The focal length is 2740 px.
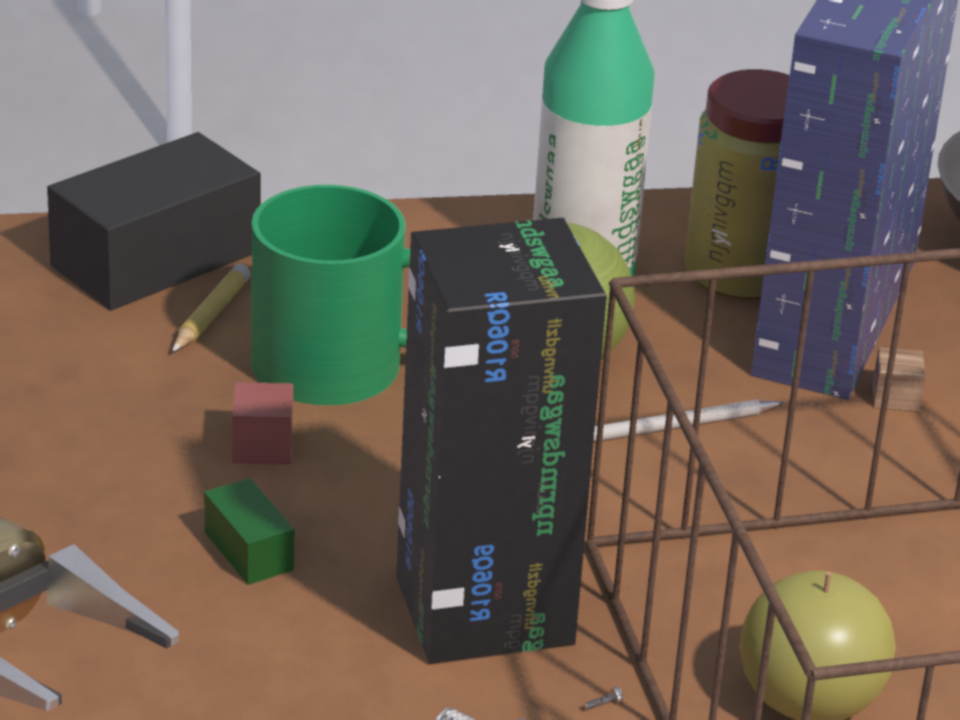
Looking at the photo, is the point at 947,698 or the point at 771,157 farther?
the point at 771,157

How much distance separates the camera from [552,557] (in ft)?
4.073

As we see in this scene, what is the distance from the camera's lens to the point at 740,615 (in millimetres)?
1300

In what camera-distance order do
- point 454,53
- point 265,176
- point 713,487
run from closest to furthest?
1. point 713,487
2. point 265,176
3. point 454,53

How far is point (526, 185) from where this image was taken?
312.2 centimetres

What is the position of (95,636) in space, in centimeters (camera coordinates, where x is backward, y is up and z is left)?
(-126.4, -12.7, 17.7)

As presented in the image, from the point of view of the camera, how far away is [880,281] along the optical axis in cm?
145.9

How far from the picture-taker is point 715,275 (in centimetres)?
126.1

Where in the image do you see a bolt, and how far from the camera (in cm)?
[612, 696], 124.0 cm

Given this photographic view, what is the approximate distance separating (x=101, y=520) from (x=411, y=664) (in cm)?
18.2

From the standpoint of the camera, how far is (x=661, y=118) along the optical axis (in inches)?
128.73

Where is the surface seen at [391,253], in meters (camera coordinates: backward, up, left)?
(-1.395, 0.054, 0.045)

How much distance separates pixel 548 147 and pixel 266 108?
179.0 centimetres

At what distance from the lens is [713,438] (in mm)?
1420

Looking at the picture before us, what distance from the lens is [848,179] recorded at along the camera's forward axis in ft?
4.546

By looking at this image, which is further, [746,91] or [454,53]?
[454,53]

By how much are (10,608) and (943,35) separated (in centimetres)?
62.2

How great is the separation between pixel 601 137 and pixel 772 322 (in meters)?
0.135
